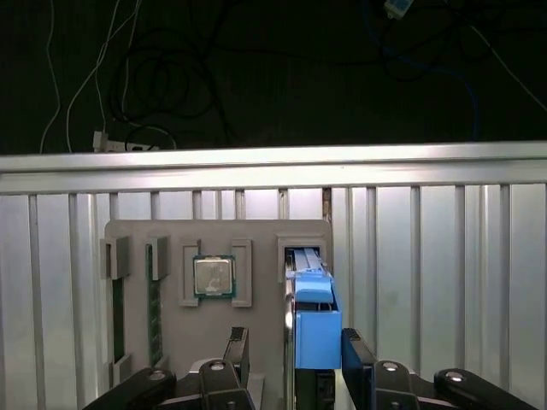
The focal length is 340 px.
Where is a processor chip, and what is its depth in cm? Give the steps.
Position in the image: (214, 271)
Edge pixels: (213, 256), (214, 296)
Size in the image = sqrt((214 - 213)^2 + (296 - 256)^2) = 40 px
Physical size: about 3.6 cm
Depth = focal length * physical size / size in the image = 340 * 3.6 / 40 = 30.6 cm
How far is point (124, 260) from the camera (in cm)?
30.0
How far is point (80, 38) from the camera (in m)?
1.18
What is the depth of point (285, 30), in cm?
112.6
